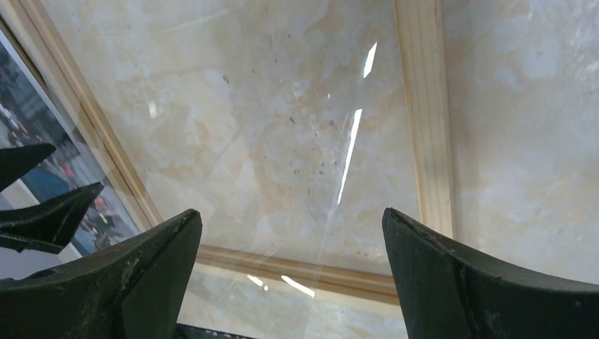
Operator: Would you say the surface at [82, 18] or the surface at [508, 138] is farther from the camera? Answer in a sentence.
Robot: Looking at the surface at [82, 18] and the surface at [508, 138], the one further back is the surface at [82, 18].
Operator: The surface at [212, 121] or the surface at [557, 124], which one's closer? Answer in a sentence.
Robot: Of the surface at [557, 124] and the surface at [212, 121], the one in front from the camera's view is the surface at [557, 124].
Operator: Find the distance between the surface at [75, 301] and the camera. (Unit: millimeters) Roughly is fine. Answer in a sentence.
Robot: From the viewpoint of this photo, the surface at [75, 301] is 64 mm away.
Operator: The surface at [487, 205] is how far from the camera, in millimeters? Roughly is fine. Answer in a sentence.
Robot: The z-distance from the camera to the surface at [487, 205] is 174 mm.
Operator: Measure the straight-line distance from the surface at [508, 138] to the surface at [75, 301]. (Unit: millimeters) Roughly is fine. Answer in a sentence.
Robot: The surface at [508, 138] and the surface at [75, 301] are 181 mm apart.
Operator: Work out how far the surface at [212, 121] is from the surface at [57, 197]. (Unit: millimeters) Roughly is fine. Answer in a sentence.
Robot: The distance separating the surface at [212, 121] and the surface at [57, 197] is roughly 217 mm.
